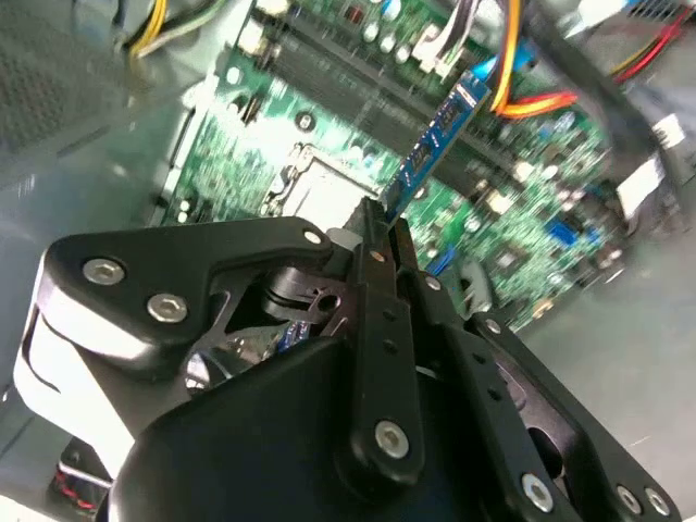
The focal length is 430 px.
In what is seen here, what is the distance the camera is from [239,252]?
0.10m

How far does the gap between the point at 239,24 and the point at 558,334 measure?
25.9 centimetres

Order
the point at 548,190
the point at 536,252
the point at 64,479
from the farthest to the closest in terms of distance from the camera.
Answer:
the point at 536,252 > the point at 548,190 > the point at 64,479

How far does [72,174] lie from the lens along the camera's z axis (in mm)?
147

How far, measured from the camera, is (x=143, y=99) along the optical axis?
18.5cm

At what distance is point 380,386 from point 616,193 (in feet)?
0.73

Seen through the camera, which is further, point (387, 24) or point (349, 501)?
point (387, 24)

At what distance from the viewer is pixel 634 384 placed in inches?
8.30

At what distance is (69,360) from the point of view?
7.2cm

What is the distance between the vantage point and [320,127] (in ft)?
0.78

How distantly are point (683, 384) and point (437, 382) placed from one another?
0.17 metres

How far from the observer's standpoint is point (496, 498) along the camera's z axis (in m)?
0.07

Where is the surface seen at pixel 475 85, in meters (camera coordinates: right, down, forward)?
(0.044, -0.058, 0.144)

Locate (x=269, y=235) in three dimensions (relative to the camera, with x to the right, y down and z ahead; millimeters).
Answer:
(-19, -6, 108)

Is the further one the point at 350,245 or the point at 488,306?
the point at 488,306

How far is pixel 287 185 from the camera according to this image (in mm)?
253

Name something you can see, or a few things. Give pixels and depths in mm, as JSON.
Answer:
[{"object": "board", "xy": [522, 208], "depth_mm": 249}]
